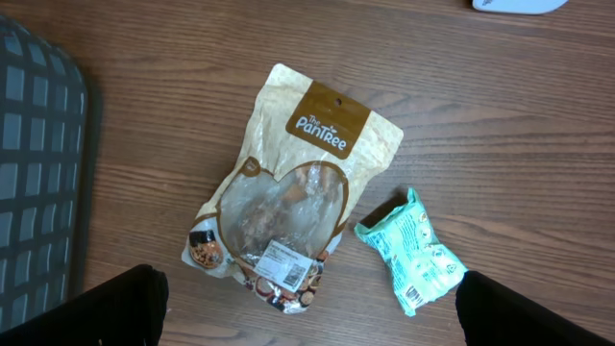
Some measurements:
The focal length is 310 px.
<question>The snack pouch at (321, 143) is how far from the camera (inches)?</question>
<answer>Approximately 12.1 in.</answer>
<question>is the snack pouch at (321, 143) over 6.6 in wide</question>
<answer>No</answer>
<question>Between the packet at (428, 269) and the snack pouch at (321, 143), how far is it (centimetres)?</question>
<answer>Around 16.5 cm.</answer>
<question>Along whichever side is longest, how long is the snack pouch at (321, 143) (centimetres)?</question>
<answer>Approximately 21.8 cm.</answer>
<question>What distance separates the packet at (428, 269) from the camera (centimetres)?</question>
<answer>The camera is 31.2 cm from the packet at (428, 269).</answer>
